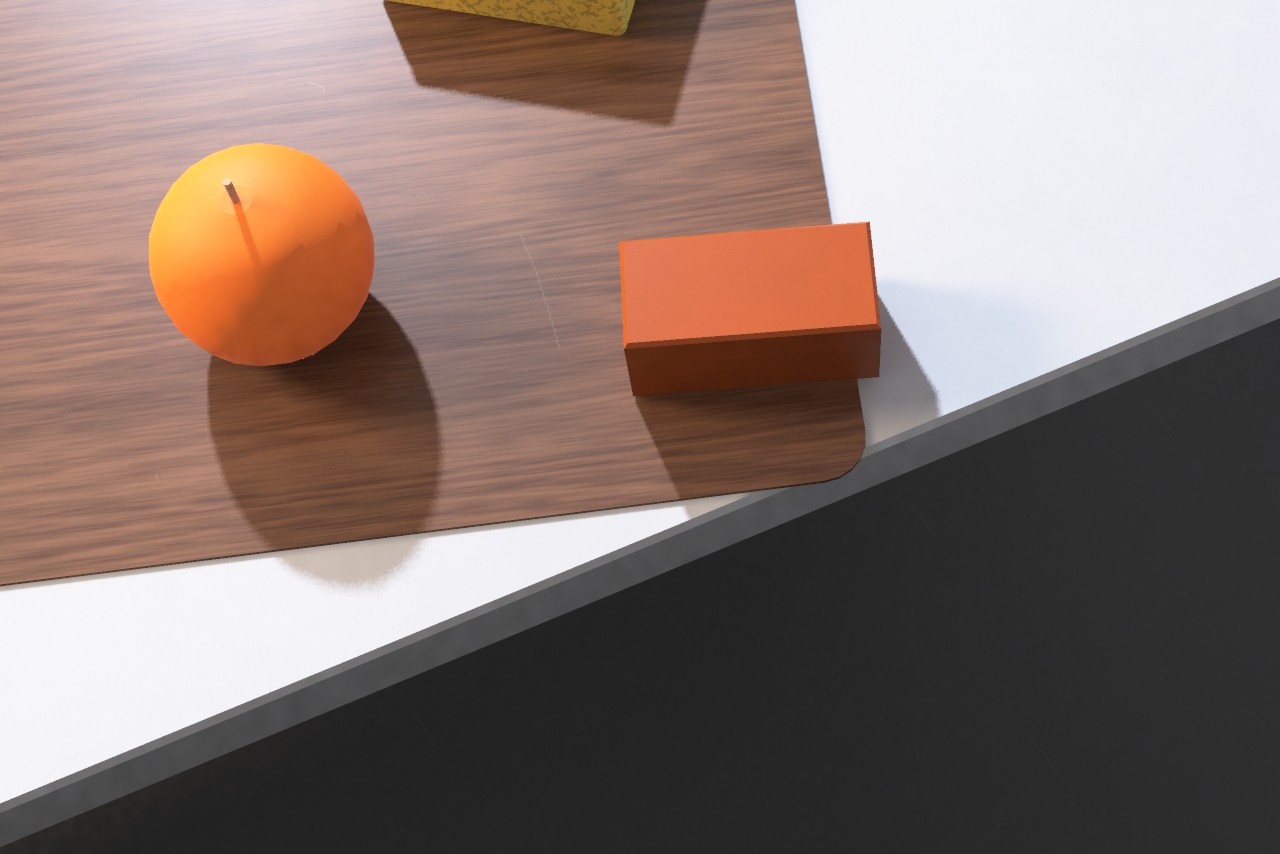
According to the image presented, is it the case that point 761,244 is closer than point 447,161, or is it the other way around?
point 761,244

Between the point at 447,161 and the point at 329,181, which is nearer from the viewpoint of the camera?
the point at 329,181

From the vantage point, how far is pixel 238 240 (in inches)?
23.52

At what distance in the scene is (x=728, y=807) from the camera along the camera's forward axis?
4.540 ft

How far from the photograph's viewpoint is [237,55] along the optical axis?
0.704 metres

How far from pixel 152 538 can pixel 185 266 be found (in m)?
0.086

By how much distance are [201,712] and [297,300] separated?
0.125 m

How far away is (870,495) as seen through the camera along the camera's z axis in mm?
1476

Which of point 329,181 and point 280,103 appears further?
point 280,103

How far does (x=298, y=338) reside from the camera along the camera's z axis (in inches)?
24.15

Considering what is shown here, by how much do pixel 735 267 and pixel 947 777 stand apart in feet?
2.753

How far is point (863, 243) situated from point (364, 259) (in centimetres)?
15.1

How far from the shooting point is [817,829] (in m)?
1.372

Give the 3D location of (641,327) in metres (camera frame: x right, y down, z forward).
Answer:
(0.000, -0.030, 0.606)

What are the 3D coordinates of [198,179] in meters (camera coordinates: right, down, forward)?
(-0.132, -0.074, 0.610)

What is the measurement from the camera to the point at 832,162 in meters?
0.666

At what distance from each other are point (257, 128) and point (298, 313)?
0.111 m

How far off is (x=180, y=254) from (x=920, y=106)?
0.805 feet

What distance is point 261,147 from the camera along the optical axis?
2.032 feet

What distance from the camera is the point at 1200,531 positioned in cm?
144.2

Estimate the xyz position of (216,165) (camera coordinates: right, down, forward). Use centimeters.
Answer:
(-12.7, -7.8, 61.2)
